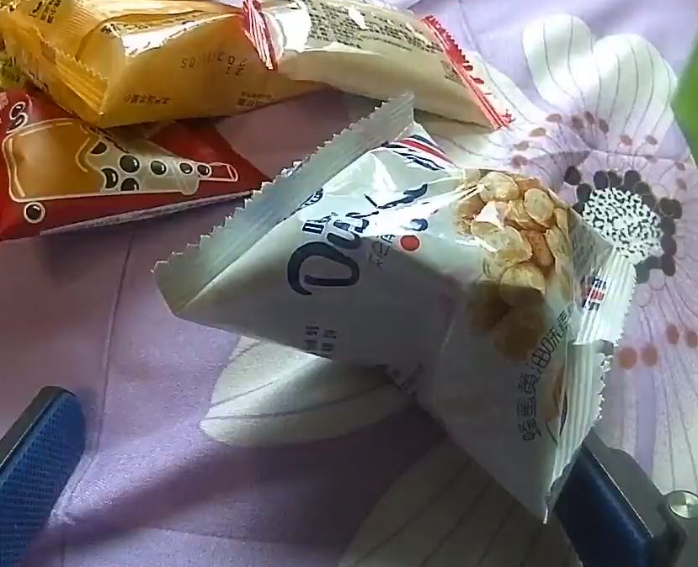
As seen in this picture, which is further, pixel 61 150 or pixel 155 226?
pixel 155 226

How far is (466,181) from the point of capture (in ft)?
0.303

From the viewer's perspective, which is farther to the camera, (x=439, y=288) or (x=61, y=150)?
(x=61, y=150)

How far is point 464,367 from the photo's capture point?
0.275 feet

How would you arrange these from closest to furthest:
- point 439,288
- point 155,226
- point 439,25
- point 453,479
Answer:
point 439,288
point 453,479
point 155,226
point 439,25

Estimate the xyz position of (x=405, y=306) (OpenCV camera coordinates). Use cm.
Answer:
(0.9, 0.4, 8.4)

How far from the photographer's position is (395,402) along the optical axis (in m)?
0.110

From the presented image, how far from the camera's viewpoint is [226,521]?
92 mm

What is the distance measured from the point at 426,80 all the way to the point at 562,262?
94mm

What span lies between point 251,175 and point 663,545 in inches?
5.03

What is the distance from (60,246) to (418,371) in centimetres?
9.8

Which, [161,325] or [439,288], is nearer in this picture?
[439,288]

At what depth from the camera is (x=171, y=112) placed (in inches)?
5.05

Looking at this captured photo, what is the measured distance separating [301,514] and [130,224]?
0.283 ft

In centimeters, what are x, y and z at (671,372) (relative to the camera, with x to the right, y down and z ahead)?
(8.7, 2.5, 11.9)

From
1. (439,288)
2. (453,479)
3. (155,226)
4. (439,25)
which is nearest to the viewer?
(439,288)

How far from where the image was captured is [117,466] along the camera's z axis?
0.308 feet

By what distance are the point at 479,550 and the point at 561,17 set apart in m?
0.232

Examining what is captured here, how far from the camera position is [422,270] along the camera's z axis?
0.260 feet

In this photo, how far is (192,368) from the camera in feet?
0.361

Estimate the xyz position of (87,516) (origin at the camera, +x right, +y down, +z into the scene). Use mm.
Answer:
(-51, 48, 87)

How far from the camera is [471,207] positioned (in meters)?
0.086

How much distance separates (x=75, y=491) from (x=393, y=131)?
0.106 meters
